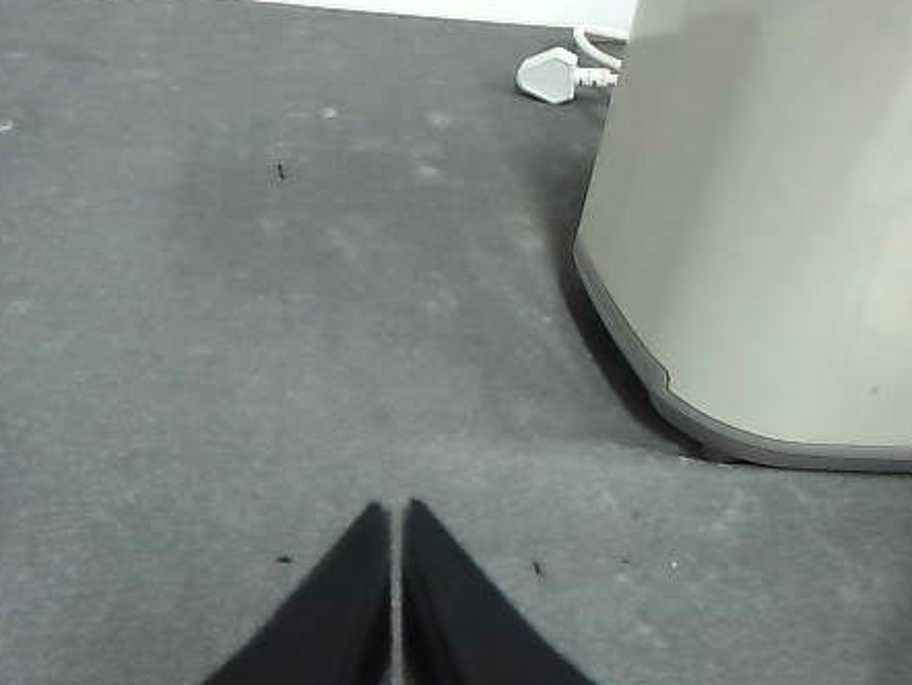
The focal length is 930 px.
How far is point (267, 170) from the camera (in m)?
0.48
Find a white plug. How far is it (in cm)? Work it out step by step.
Location: (549, 75)
Edge pixels: (554, 104), (576, 55)
Apparent size = sqrt((576 - 554)**2 + (104 - 55)**2) = 54 px
True size ~ 3.3 cm
Depth = focal length * true size / apparent size = 930 * 3.3 / 54 = 56.8 cm
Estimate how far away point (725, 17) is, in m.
0.27
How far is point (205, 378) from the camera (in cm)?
33.2
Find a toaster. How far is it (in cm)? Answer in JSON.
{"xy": [809, 240], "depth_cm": 26.7}
